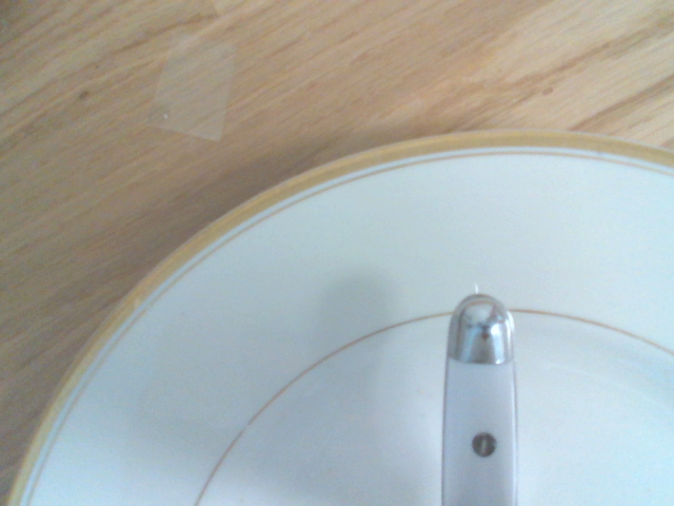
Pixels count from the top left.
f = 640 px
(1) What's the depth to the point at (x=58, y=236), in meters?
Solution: Estimated at 0.200 m.
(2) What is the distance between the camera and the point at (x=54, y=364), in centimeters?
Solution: Somewhere near 19.6 cm.
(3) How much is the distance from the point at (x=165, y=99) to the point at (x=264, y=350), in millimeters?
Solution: Looks like 86 mm.
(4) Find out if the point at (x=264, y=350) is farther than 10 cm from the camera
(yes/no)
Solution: Yes
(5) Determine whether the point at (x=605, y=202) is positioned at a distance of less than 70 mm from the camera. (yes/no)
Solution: No
